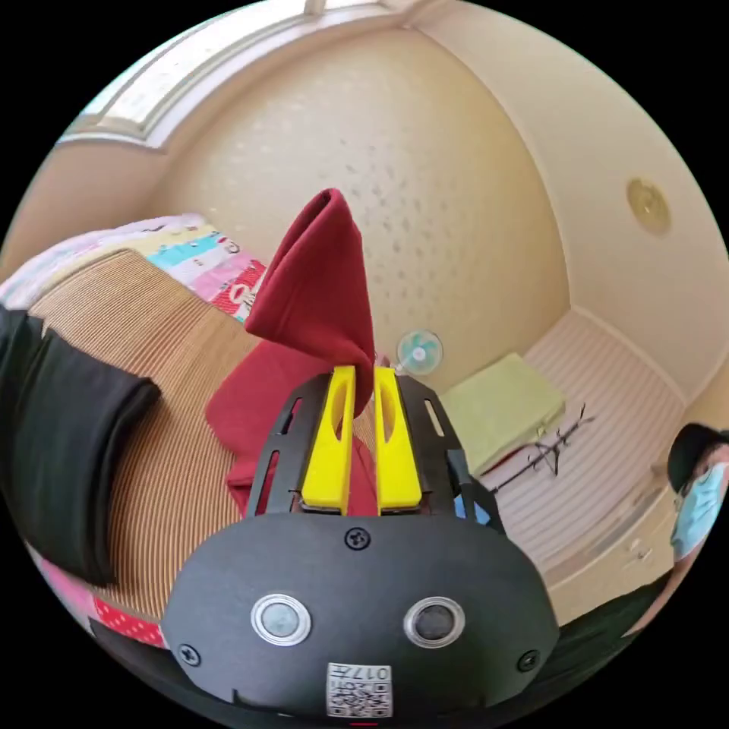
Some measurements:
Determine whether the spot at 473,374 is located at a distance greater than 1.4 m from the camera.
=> Yes
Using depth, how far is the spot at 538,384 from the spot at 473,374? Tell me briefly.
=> 0.84 m or so.
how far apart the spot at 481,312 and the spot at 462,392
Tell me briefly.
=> About 1.04 m apart.
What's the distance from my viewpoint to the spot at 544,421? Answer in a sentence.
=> I'd say 1.85 m.
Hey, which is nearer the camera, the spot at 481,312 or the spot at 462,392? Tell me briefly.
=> Should be the spot at 481,312.
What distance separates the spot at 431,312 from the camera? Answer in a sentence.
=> I'd estimate 1.91 m.
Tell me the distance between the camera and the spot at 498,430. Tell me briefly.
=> Estimated at 2.05 m.
